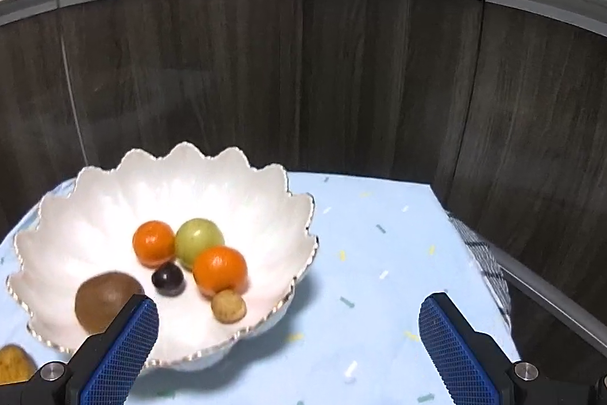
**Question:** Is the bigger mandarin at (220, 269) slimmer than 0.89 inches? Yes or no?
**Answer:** No.

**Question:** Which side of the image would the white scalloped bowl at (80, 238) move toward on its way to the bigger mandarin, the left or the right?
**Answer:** Right.

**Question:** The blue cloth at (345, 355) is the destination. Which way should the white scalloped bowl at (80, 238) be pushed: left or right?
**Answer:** Right.

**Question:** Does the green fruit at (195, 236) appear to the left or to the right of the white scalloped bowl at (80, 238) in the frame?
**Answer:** Right.

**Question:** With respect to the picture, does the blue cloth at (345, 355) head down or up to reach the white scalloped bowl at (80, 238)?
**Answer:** Up.

